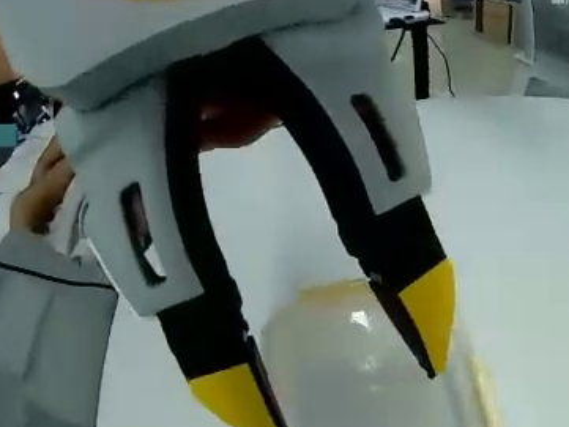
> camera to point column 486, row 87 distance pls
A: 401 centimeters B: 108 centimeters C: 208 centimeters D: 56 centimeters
C
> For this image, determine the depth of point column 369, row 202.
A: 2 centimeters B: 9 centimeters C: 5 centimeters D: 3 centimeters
B
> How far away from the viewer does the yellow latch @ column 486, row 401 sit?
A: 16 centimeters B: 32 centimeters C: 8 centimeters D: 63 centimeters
A
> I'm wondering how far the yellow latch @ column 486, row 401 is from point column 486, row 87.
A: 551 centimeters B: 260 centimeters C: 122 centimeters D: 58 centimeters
B
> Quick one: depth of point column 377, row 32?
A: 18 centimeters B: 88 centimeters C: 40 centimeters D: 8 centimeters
D
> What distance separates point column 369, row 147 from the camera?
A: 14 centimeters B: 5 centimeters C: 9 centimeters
C
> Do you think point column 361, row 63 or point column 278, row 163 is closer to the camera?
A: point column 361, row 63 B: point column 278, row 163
A
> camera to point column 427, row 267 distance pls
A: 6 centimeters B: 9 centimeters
B
